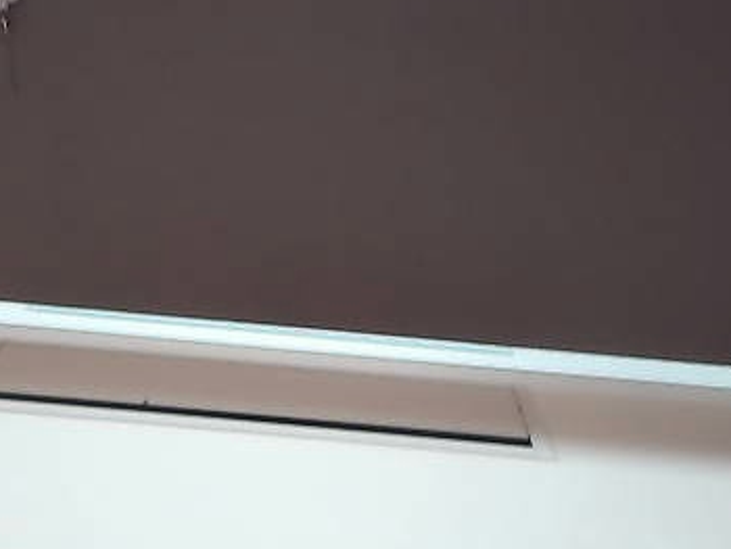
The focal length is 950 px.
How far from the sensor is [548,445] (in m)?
0.61

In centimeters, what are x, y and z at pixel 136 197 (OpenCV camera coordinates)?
(-16.4, -5.5, 68.1)

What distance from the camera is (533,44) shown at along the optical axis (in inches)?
25.58

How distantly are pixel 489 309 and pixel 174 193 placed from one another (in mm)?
246

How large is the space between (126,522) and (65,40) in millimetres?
346

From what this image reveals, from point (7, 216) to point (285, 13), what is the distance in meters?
0.25

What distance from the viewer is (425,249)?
69.3cm

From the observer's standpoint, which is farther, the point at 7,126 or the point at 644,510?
the point at 7,126

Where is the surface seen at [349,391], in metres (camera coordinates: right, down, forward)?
(-0.011, 0.082, 0.659)

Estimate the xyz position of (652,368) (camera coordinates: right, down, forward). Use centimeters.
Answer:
(21.9, 7.2, 72.9)

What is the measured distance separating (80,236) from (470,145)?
0.947 ft

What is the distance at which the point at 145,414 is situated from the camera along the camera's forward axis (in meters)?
0.59

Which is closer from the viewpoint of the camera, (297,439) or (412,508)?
(412,508)

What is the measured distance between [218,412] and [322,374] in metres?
0.10

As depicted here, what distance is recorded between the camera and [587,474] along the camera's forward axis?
57.3 centimetres

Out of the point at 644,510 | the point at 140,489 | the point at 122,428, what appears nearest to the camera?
the point at 140,489

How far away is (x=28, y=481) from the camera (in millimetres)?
498

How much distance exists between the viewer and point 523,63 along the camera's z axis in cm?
65.3

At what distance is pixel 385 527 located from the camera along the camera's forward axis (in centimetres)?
49.0

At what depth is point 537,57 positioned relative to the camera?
0.65 m

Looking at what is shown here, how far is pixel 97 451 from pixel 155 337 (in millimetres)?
197

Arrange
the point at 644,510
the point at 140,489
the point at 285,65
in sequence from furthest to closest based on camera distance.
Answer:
1. the point at 285,65
2. the point at 644,510
3. the point at 140,489

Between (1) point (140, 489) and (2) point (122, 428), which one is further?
(2) point (122, 428)
